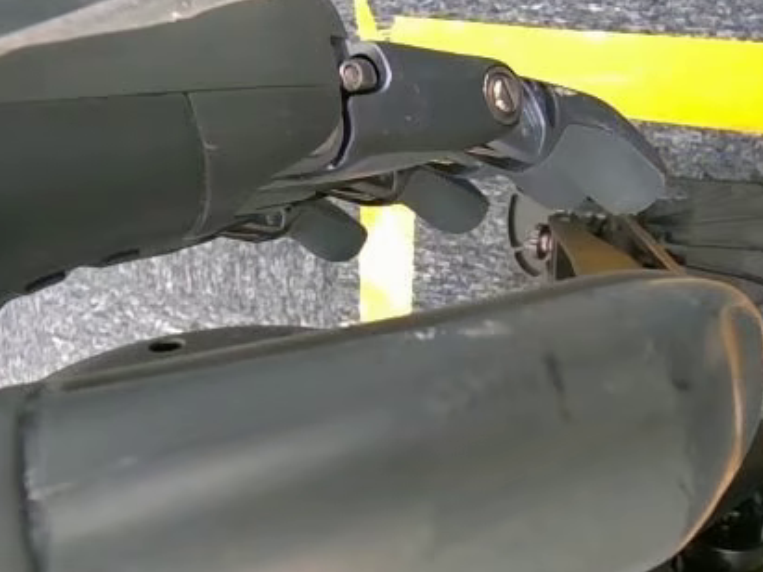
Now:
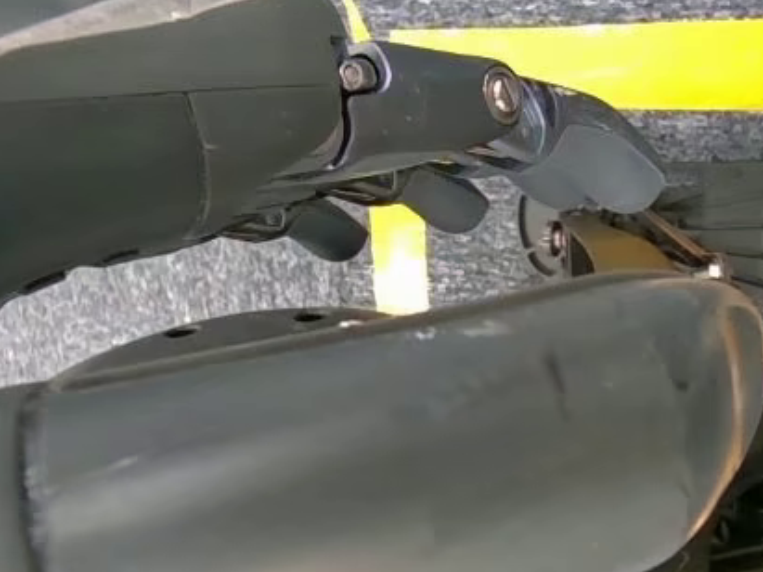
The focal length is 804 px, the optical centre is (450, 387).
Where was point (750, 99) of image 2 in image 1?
[746, 120]
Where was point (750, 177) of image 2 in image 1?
[739, 197]
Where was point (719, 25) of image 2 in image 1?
[721, 44]
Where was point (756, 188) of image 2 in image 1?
[743, 209]
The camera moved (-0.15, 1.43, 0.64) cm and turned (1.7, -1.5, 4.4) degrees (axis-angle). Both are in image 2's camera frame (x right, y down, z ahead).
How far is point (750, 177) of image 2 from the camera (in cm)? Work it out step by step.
Match in image 1: (739, 197)
Lens distortion: small
With the camera's turn undone = (739, 197) rotated by (-1.7, 1.5, -4.4) degrees = (746, 198)
Disparity in y = 198 - 177 = 21 px
Pixels from centre = 198 - 387 = -189 px
Depth = (focal length × move down - pixels from centre × move ahead) / disparity = (804 × 1.43 - (-189) × 0.64) / 21 = (1149.72 - (-120.96)) / 21 = 1270.68 / 21 = 60.5 cm
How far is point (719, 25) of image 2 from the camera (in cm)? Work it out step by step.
Match in image 1: (721, 44)
Lens distortion: small
With the camera's turn undone = (721, 44) rotated by (-1.7, 1.5, -4.4) degrees = (715, 49)
Disparity in y = 49 - 25 = 24 px
Pixels from centre = 49 - 387 = -338 px
Depth = (focal length × move down - pixels from centre × move ahead) / disparity = (804 × 1.43 - (-338) × 0.64) / 24 = (1149.72 - (-216.32)) / 24 = 1366.04 / 24 = 56.9 cm
